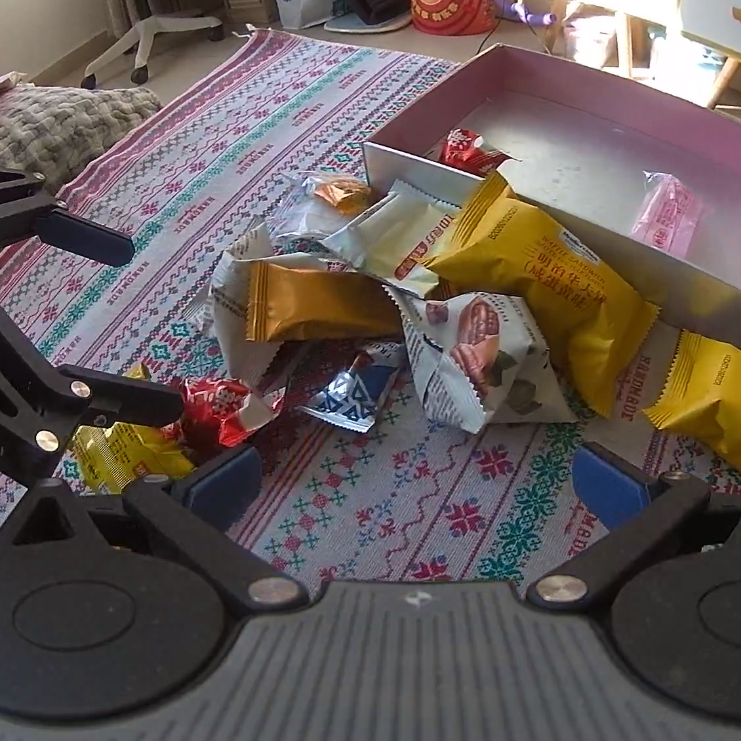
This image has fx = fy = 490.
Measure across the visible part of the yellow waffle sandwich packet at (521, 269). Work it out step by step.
Physical size ≈ 10.9 cm
Opposite edges: (459, 216), (629, 361)
Apparent size = √((629 - 459)² + (361 - 216)²) = 223 px
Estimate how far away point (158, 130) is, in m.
0.411
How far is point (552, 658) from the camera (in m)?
0.044
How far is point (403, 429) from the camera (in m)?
0.220
